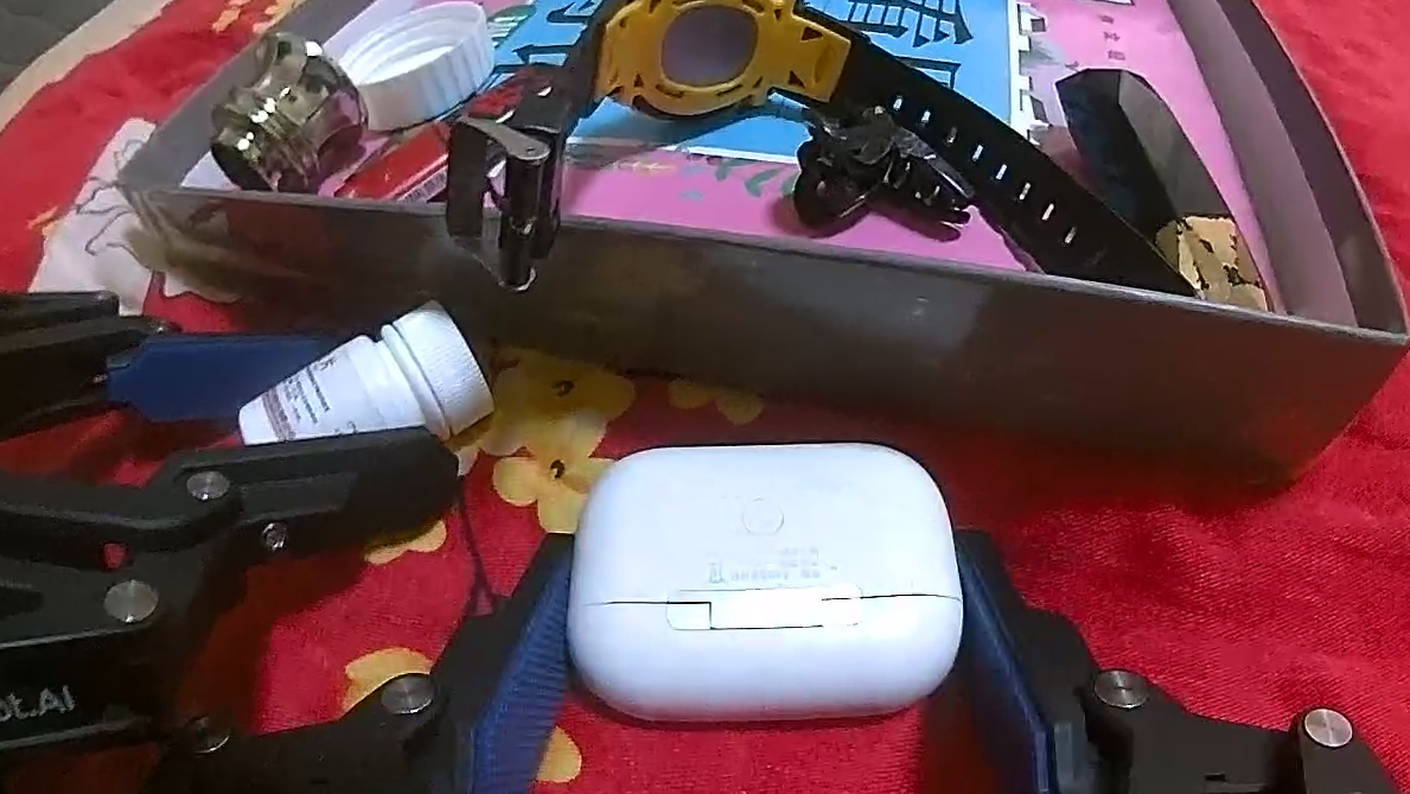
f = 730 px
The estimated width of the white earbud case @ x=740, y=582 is 55 mm.
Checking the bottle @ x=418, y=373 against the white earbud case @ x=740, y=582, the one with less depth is the white earbud case.
